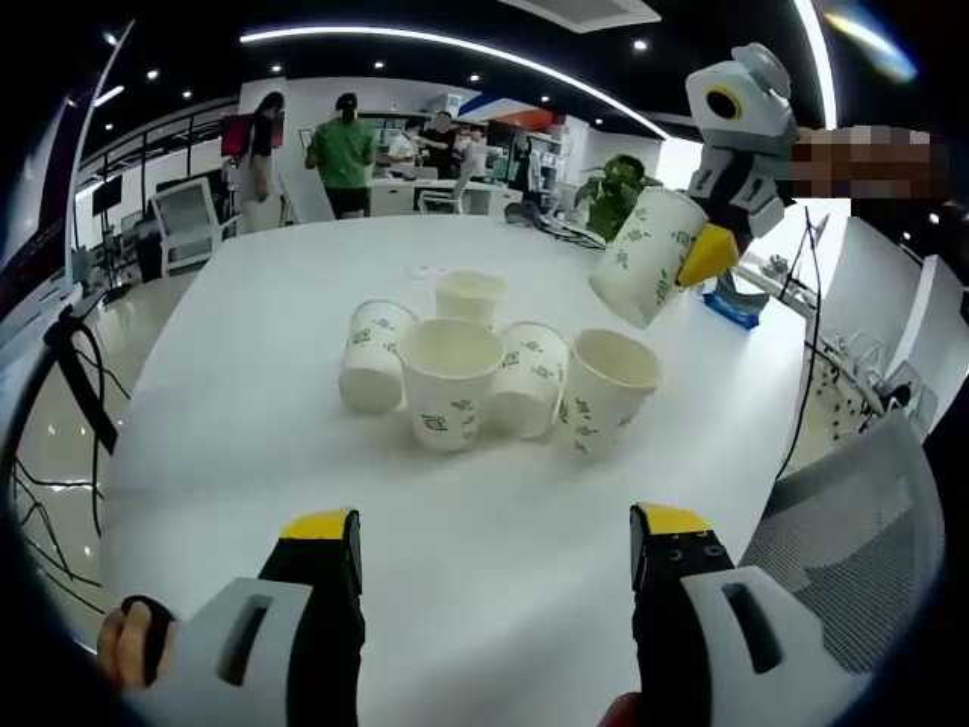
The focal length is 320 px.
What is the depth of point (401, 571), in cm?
15.5
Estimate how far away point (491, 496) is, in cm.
21.2
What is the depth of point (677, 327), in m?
0.526
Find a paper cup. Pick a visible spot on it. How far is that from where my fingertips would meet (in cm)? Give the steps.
Where the fingertips would meet: at (487, 485), depth: about 12.4 cm
Paper cup: at (451, 356), depth: about 23.4 cm
Forward = object depth - fingertip depth = 23.4 - 12.4 = 11.0 cm
Right of the fingertips: about -2.8 cm
Down from the fingertips: about -5.5 cm
Total distance = sqrt(forward^2 + right^2 + down^2) = sqrt(11.0^2 + (-2.8)^2 + (-5.5)^2) = 12.6 cm
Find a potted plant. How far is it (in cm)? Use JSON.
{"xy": [610, 193], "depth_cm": 72.1}
